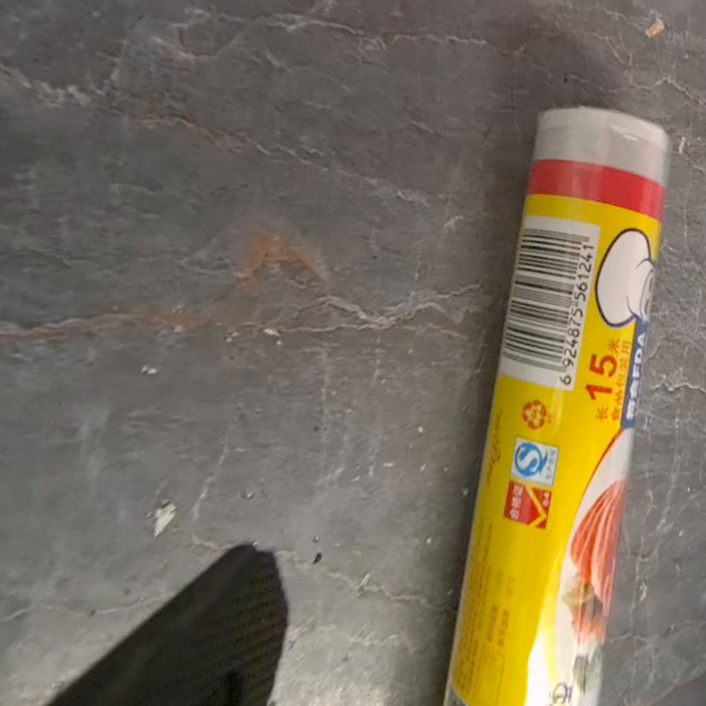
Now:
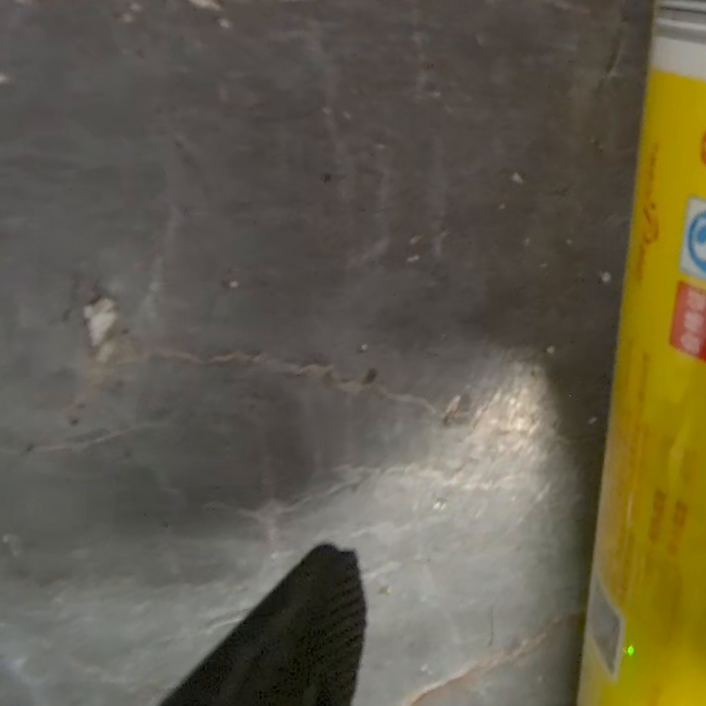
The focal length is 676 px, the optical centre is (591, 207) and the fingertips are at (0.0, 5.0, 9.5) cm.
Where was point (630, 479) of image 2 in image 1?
[477, 605]
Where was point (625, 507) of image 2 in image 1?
[472, 625]
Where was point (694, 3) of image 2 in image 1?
[520, 344]
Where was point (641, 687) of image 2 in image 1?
out of view
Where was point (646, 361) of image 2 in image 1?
[490, 528]
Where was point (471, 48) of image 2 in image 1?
[405, 357]
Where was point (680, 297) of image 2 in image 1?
[510, 489]
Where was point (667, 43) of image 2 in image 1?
[507, 361]
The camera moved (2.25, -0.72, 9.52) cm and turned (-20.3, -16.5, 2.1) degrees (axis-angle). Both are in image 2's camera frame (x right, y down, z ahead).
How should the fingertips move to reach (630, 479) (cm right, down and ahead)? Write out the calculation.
Match in image 1: (477, 605)
Lens distortion: small, but non-square pixels can throw off triangulation
Depth by eye ≈ 9.6 cm
Right of the camera ≈ 0.6 cm
Down from the camera ≈ 3.6 cm
From the fingertips = (right, down, depth) − fingertips = (0.6, 3.6, 9.6) − (0.0, 5.0, 9.5) = (0.6, -1.4, 0.1) cm
Between the fingers? maybe
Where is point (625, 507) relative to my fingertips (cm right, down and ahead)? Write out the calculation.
Match in image 1: (472, 625)
Lens distortion: small, but non-square pixels can throw off triangulation
Depth by eye ≈ 9.7 cm
Right of the camera ≈ 0.5 cm
Down from the camera ≈ 4.0 cm
From the fingertips = (right, down, depth) − fingertips = (0.5, 4.0, 9.7) − (0.0, 5.0, 9.5) = (0.5, -1.0, 0.2) cm
Between the fingers? maybe
